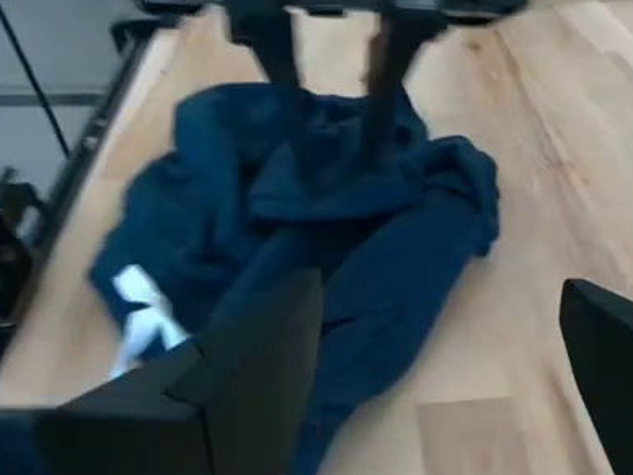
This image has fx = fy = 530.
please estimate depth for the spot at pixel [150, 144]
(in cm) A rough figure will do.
Maybe 38 cm.
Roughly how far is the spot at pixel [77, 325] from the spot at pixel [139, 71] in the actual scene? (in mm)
They're about 254 mm apart.
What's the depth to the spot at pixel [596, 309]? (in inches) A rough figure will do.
It's 3 in away.
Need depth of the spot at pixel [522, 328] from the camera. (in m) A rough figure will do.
Roughly 0.26 m from the viewpoint.
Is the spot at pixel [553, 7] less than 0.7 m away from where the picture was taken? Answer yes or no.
Yes
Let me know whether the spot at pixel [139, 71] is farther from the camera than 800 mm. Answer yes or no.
No
